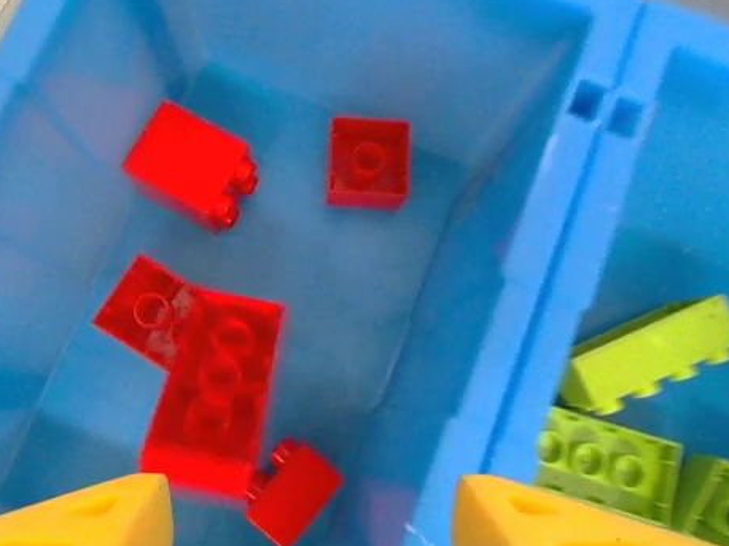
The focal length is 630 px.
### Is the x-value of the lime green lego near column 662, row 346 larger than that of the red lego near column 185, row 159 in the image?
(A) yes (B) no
(A) yes

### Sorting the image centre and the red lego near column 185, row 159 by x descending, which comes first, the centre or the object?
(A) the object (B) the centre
(B) the centre

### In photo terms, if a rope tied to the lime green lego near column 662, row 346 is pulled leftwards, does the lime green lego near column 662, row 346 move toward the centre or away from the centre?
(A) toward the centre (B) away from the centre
(A) toward the centre

